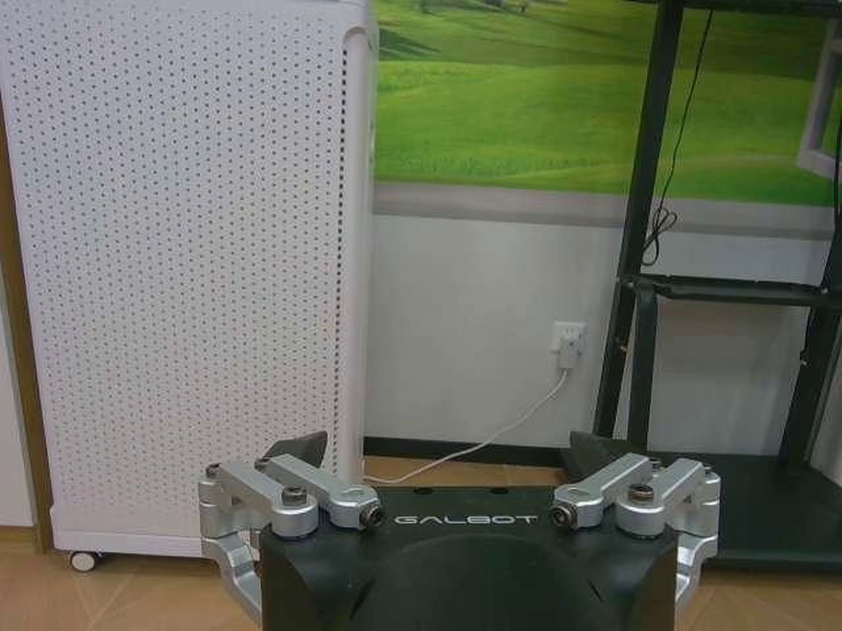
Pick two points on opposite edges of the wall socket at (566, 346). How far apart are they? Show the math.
Actual span: about 12.5 cm
Opposite edges: (565, 369), (569, 323)
Span in pixels = sqrt((569 - 565)^2 + (369 - 323)^2) = 46 px
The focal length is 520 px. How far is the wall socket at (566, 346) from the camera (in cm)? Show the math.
Distance from the camera = focal length * actual span / span in pixels = 520 * 12.5 / 46 = 141.3 cm
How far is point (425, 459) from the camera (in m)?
1.503
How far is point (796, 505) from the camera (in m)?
1.225
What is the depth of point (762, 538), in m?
1.101
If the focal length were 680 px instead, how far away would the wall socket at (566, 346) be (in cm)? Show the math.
Distance from the camera = focal length * actual span / span in pixels = 680 * 12.5 / 46 = 184.8 cm
